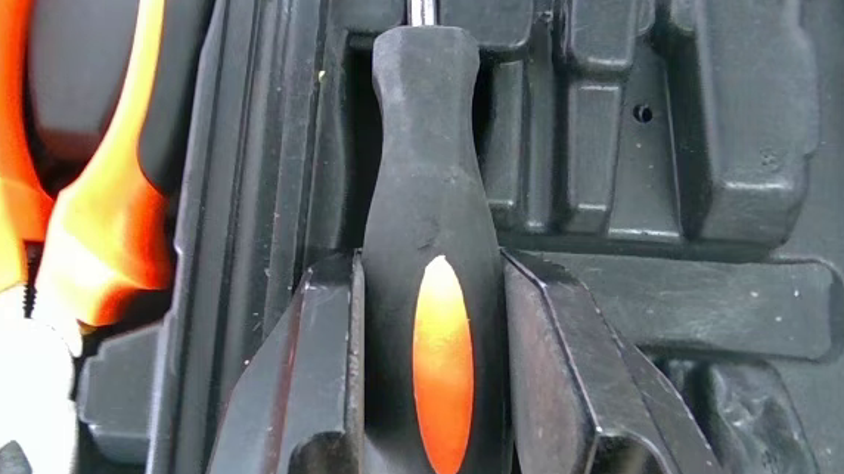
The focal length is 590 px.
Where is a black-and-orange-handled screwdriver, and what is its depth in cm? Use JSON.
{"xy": [438, 442], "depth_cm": 8.0}
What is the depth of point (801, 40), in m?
0.103
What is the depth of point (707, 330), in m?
0.104
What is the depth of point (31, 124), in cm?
11.2
